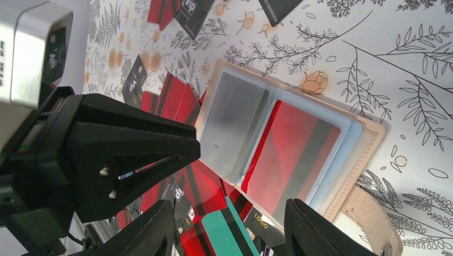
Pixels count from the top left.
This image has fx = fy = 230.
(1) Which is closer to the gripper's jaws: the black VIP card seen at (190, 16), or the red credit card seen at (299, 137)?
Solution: red credit card
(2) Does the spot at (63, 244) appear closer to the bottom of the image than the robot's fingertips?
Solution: Yes
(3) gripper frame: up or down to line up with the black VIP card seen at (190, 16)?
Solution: up
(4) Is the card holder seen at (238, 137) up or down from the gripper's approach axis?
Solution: down
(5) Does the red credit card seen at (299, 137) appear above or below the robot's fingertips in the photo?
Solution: Above
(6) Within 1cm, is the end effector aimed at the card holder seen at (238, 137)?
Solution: No
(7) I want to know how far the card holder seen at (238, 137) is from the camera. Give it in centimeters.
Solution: 20.1
